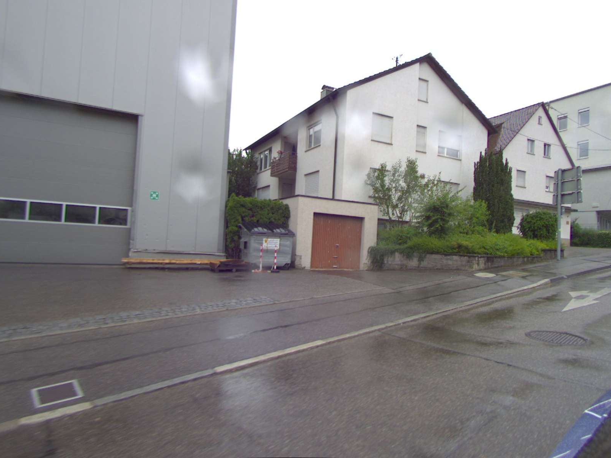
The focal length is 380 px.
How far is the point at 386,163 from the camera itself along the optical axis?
64.0 feet

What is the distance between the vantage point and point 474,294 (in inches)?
354

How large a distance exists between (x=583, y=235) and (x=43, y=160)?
137ft

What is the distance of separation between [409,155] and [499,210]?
17.7 ft

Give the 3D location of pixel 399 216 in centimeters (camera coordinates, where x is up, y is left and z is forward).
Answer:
(56, -422, 1714)

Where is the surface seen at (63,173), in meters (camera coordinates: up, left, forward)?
(1.74, 7.85, 12.02)

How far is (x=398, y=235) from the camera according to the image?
15930 millimetres

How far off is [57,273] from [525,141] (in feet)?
111

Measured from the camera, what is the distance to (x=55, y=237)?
39.2 feet

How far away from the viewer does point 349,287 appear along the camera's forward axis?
359 inches

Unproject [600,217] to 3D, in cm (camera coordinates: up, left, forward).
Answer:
(106, -2893, 3812)

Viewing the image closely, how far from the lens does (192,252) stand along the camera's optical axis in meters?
13.4

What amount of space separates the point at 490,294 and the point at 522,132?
2785 cm

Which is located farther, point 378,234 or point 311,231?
point 378,234

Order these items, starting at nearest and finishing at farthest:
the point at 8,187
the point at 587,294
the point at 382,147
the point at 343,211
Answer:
the point at 587,294 < the point at 8,187 < the point at 343,211 < the point at 382,147

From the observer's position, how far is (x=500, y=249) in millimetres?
14313

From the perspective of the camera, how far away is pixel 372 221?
52.6 ft

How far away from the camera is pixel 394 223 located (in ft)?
58.0

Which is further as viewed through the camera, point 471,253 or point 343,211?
point 343,211

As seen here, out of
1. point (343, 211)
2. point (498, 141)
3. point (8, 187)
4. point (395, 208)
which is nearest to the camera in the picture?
point (8, 187)

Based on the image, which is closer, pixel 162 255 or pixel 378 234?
pixel 162 255

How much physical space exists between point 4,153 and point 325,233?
11.0m

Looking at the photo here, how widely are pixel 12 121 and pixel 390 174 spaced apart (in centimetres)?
1578
